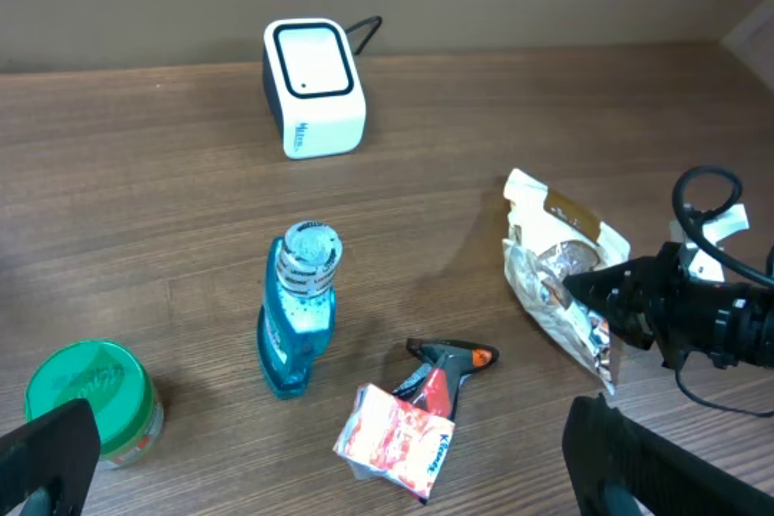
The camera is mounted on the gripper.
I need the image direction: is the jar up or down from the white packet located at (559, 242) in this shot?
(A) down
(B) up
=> A
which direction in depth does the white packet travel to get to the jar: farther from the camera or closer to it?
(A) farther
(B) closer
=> B
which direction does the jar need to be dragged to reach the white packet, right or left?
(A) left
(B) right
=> B
